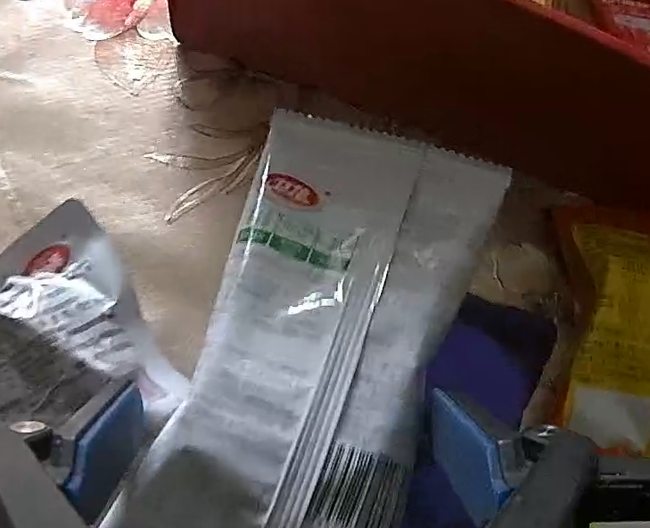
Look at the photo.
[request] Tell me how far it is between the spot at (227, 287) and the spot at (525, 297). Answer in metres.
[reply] about 0.097 metres
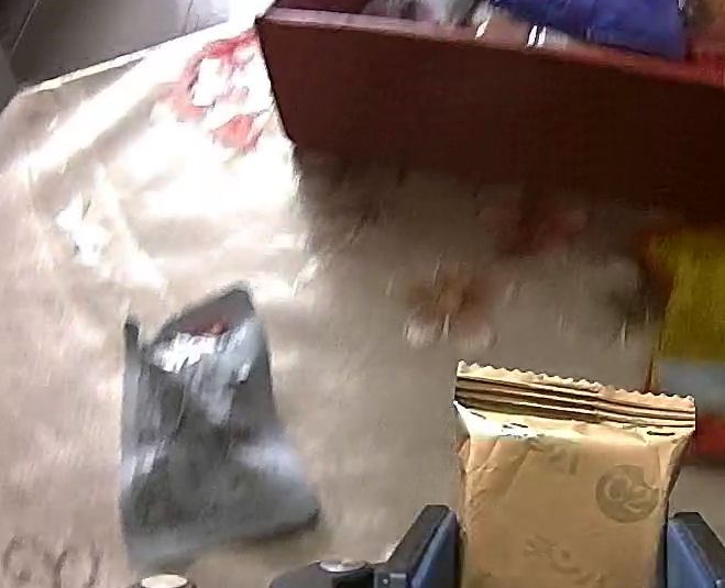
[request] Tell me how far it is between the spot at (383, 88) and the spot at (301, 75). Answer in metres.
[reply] about 0.033 metres
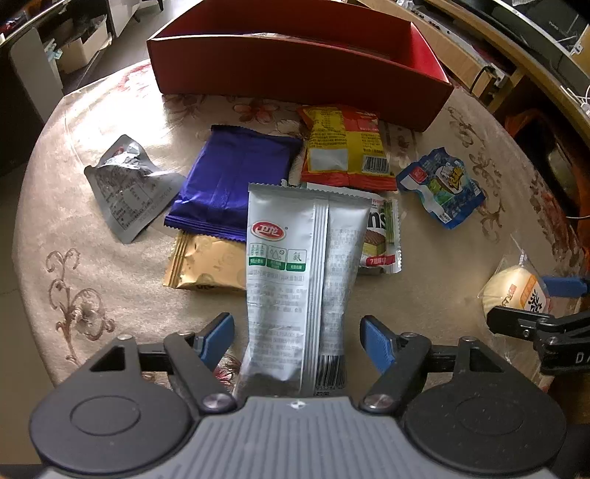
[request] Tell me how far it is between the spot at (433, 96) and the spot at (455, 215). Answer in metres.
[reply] about 0.113 metres
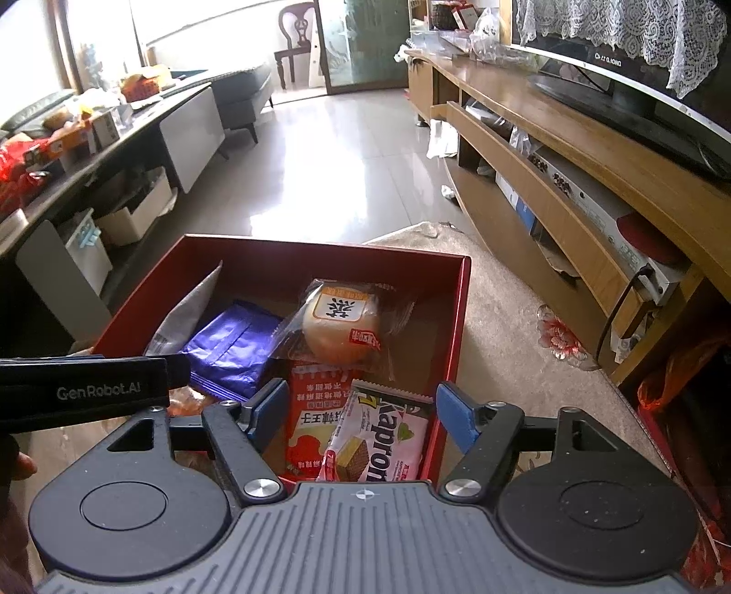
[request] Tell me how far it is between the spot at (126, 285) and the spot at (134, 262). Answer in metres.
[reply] about 0.061 metres
